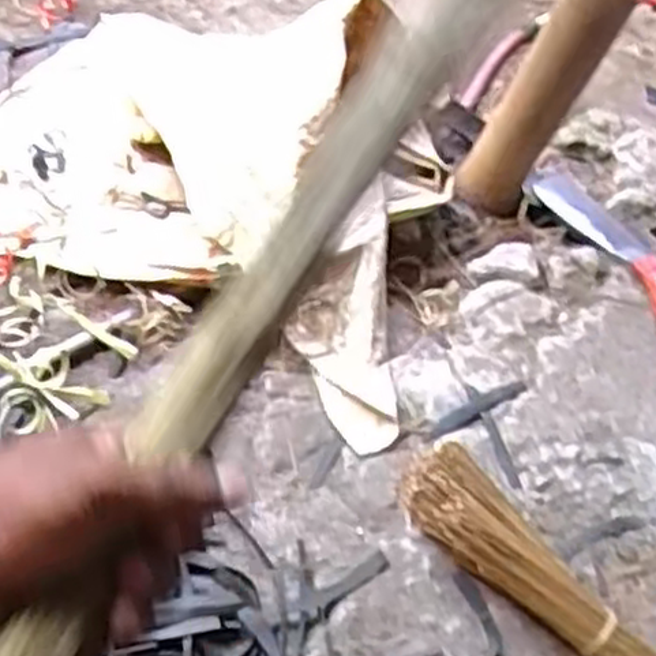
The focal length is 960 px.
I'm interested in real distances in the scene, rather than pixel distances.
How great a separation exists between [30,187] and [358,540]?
24.62 inches

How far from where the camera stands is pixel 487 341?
1.099 meters

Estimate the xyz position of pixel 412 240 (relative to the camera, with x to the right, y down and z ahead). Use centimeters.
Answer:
(10.4, -11.0, 119.9)

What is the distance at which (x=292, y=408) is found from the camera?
3.249ft

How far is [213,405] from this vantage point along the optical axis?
428mm

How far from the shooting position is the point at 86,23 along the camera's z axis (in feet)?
4.671

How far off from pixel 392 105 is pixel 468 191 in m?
0.726

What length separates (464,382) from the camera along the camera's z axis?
3.445 feet

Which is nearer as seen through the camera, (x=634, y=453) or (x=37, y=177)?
(x=634, y=453)

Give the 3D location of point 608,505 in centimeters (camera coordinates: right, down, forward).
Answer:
(27.6, 17.1, 100.6)

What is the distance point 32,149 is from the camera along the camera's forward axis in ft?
4.002

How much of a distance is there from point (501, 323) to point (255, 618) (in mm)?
448

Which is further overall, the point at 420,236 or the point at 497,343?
the point at 420,236

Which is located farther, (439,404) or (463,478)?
(439,404)

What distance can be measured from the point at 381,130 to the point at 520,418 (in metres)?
0.571

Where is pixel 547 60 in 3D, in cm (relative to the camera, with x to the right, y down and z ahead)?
(25.5, -31.1, 111.0)

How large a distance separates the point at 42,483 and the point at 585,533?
2.364ft

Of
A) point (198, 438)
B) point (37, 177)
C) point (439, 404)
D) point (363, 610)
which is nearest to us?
point (198, 438)

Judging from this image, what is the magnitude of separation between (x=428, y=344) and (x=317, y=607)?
1.089 ft

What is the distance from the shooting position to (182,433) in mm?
420

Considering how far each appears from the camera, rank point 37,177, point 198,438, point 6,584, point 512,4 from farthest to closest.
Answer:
point 512,4
point 37,177
point 198,438
point 6,584

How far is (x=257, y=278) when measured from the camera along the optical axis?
0.470 meters

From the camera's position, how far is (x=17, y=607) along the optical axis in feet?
1.204
